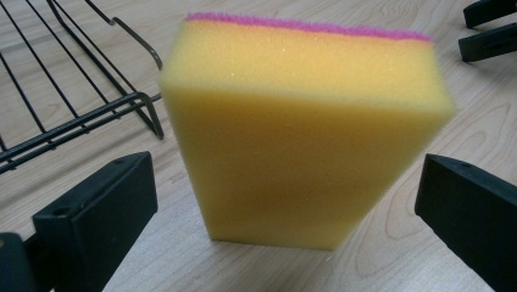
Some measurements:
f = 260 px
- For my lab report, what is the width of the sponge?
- Roughly 6.6cm
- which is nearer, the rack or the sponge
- The sponge
